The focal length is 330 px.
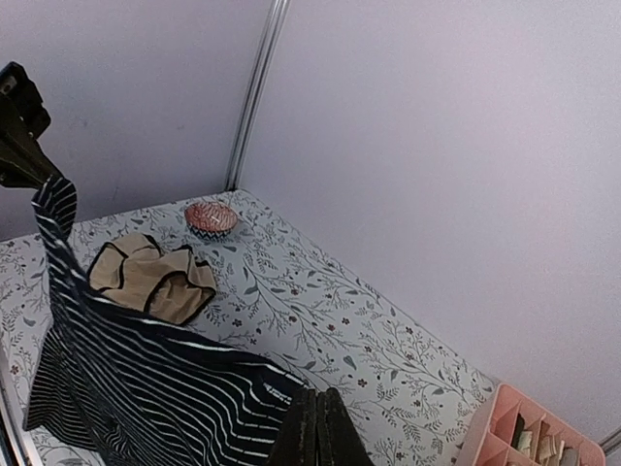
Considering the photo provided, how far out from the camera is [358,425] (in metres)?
0.436

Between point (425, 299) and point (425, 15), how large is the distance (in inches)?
22.74

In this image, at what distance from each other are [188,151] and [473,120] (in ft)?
2.225

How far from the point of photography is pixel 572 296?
45.6cm

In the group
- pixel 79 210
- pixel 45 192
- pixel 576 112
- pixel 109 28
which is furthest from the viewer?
pixel 79 210

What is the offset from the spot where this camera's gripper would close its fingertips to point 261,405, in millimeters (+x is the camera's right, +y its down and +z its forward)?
(-18, 5, 5)

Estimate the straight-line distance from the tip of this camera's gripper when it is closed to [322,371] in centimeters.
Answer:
45.2

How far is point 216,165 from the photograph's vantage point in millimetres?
905

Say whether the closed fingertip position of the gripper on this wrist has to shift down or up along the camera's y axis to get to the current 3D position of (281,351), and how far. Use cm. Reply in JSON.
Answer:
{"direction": "down", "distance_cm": 14.8}

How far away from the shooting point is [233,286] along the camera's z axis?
611 millimetres

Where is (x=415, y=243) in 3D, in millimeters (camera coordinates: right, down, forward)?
(211, 26, 650)

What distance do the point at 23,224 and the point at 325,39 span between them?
31.84 inches

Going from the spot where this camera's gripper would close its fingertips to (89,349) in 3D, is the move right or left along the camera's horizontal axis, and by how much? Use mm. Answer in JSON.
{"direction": "left", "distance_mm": 113}

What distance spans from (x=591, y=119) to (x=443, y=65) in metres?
0.285

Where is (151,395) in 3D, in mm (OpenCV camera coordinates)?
(-71, 73, 122)

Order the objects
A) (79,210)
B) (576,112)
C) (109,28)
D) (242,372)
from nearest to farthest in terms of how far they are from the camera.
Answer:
(242,372) < (576,112) < (109,28) < (79,210)

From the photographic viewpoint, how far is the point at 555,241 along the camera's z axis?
46.6 cm

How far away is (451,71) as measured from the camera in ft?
1.710

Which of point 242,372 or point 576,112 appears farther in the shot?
point 576,112

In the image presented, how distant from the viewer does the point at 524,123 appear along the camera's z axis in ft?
1.516

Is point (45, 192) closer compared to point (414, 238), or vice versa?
point (45, 192)

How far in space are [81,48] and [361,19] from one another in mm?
578

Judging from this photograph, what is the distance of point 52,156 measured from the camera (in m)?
0.537

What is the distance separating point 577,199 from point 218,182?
89.4 centimetres

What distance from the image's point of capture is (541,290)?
0.495 m

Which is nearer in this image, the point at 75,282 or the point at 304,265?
the point at 75,282

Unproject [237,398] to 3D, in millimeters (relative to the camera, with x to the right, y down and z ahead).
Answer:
(-26, 58, 102)
